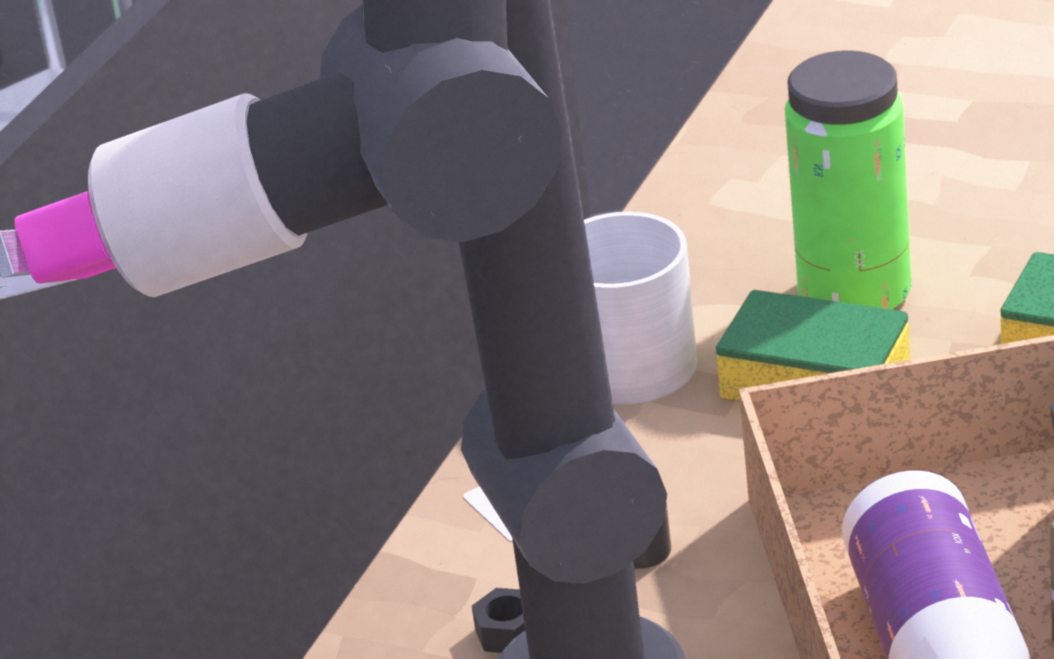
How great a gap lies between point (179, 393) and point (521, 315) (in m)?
0.543

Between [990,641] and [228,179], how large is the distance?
473mm

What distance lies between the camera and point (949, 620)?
1.439 metres

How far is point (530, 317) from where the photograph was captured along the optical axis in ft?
4.388

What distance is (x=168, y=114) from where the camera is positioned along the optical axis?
1.776m

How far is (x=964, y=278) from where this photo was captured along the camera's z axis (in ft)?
5.895

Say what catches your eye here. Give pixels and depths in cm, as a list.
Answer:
- jar (848, 179): 171.1 cm
- mug (645, 306): 169.4 cm

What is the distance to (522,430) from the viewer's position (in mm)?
1377

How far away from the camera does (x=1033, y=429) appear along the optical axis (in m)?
1.638

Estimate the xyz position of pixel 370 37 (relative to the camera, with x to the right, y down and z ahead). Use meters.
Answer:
(-0.061, -0.114, 1.175)

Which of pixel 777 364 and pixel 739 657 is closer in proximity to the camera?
pixel 739 657

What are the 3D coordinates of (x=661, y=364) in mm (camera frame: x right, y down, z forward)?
(77, 20, 1719)

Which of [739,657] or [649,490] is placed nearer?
[649,490]

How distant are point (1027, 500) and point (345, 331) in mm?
581

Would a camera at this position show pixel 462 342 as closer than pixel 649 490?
No

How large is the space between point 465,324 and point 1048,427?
2.176ft

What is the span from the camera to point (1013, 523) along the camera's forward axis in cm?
159.7

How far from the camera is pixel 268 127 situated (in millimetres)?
1180
